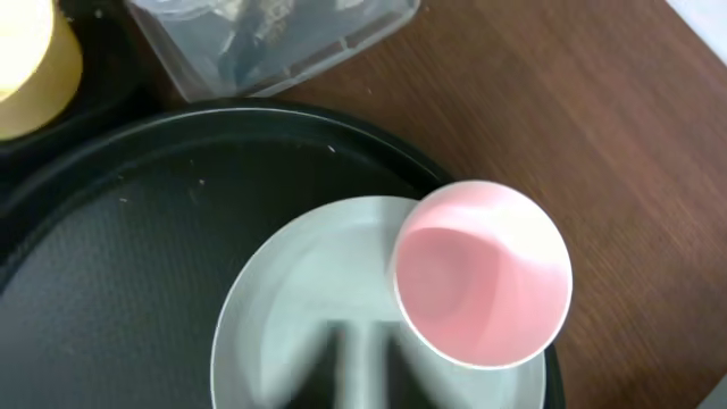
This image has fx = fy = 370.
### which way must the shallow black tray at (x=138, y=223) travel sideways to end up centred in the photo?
right

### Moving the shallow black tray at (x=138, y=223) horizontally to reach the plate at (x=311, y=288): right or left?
right

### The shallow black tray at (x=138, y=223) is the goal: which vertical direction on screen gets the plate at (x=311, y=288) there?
up

